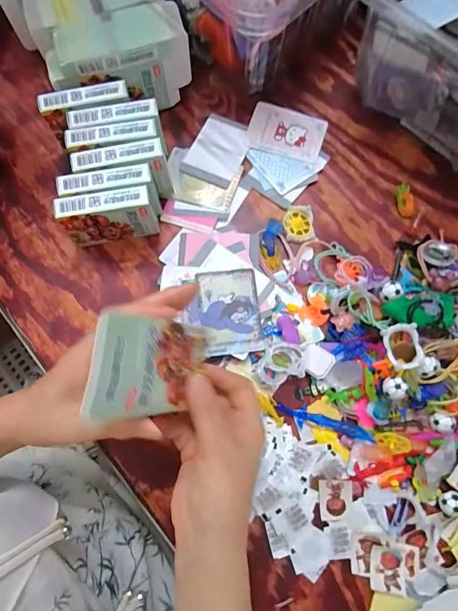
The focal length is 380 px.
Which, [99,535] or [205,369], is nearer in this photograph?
[205,369]

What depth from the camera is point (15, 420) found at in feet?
0.89

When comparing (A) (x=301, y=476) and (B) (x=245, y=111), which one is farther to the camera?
(B) (x=245, y=111)

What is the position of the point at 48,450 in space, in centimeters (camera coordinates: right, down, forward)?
(-20.8, 16.7, 42.0)

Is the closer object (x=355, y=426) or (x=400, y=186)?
(x=355, y=426)

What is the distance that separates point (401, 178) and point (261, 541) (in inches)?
16.43

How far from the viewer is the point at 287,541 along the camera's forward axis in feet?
1.12

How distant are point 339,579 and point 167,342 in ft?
0.91

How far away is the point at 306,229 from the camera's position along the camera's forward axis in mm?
431

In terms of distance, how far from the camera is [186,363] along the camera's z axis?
0.936ft

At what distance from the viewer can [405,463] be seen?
358mm

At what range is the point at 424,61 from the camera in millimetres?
386

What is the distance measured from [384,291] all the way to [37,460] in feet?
1.37

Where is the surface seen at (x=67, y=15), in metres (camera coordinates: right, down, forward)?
(-0.169, -0.300, 0.412)

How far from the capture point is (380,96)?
1.484 ft

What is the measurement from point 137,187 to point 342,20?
0.35 meters

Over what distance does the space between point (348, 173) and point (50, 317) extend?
0.38m

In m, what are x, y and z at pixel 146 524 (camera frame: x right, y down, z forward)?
(-0.087, 0.233, 0.384)

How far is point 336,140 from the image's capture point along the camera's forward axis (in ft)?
1.55

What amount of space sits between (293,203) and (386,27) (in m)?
0.18

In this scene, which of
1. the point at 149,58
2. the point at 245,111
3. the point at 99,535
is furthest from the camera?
the point at 245,111

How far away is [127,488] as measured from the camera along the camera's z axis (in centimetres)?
41.3

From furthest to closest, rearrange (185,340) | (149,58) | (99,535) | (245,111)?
(245,111) → (149,58) → (99,535) → (185,340)
